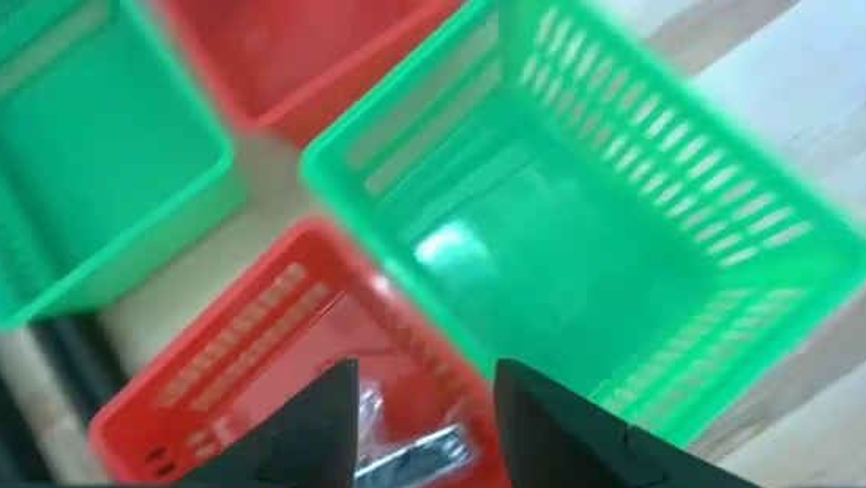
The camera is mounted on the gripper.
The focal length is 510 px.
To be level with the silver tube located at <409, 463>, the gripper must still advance 7.4 centimetres.
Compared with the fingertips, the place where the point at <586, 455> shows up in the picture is lower.
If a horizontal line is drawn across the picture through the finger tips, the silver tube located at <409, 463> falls below it.
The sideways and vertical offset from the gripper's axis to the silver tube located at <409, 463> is 0.2 centimetres left and 8.1 centimetres down.
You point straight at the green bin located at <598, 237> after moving 8.0 centimetres right and 0.2 centimetres up.
